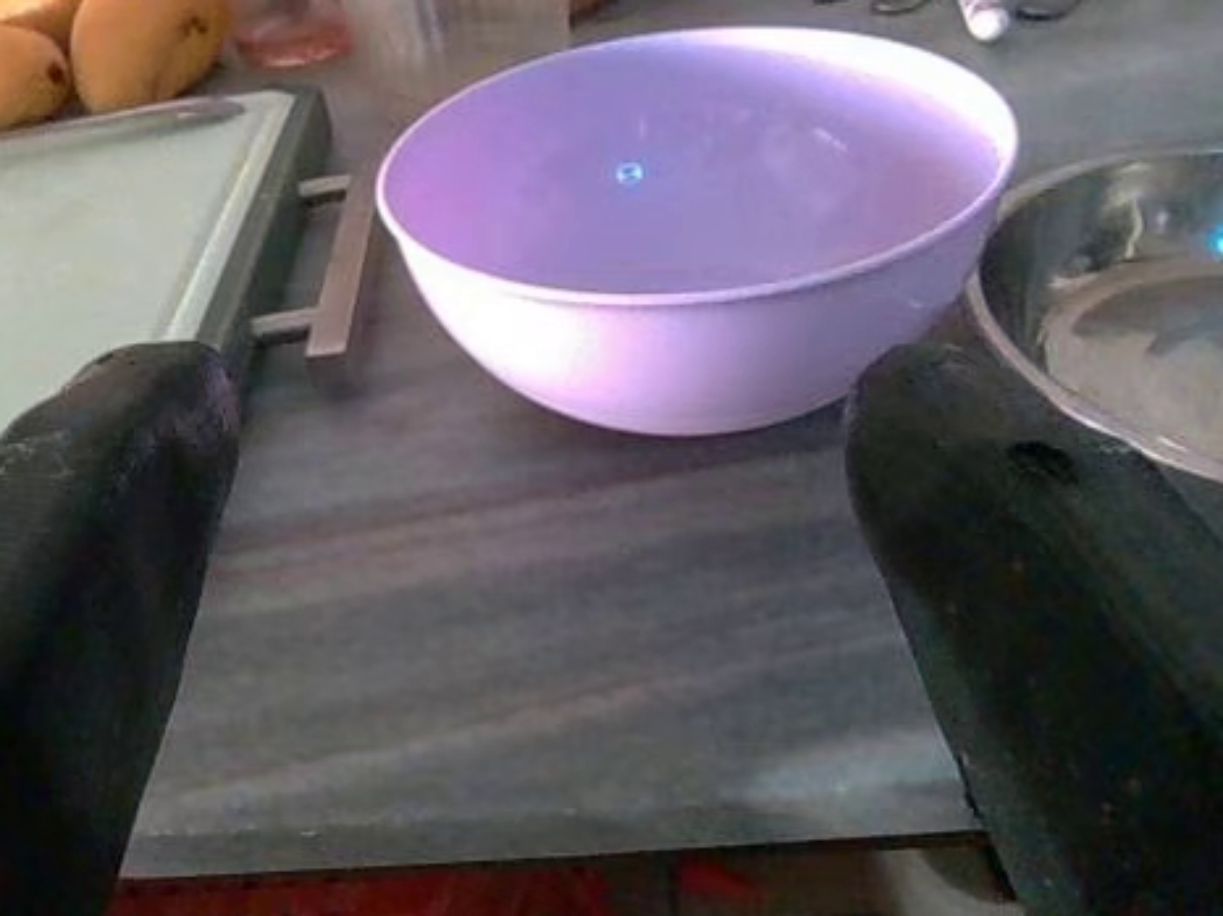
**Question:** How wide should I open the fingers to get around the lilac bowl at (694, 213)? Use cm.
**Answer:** About 11.5 cm.

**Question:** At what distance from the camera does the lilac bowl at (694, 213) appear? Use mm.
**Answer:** Maybe 285 mm.

